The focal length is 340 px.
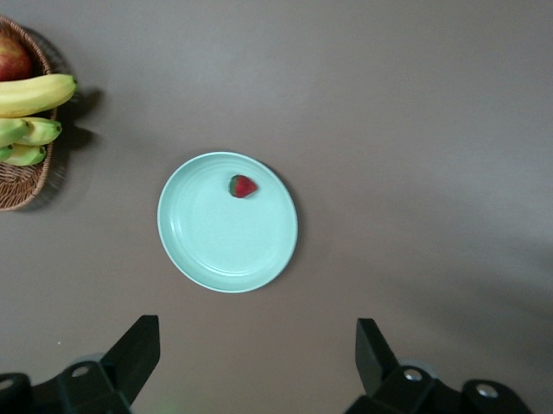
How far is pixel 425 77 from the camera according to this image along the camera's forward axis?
400 millimetres

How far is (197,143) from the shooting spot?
1.536ft

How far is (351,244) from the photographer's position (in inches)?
18.06

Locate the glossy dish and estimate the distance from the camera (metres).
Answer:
(217, 250), 0.491 metres

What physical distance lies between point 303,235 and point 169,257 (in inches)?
8.28

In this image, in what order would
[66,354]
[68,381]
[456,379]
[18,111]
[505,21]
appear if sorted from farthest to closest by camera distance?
[66,354] → [456,379] → [18,111] → [505,21] → [68,381]

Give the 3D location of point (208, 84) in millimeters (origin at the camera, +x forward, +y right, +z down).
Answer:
(448, -95, -169)

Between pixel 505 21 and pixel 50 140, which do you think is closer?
pixel 505 21

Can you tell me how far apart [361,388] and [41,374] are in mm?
573

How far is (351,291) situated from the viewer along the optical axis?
1.548 ft

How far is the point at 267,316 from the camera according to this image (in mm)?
503

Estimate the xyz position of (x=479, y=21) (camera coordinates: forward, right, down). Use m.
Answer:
(0.378, 0.227, -0.216)

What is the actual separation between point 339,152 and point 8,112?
1.380ft

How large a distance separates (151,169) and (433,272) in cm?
42.0

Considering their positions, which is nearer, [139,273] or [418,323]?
[418,323]

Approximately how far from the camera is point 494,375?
458mm

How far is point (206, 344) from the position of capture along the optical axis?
1.747 ft

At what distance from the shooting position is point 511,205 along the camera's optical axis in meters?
0.414
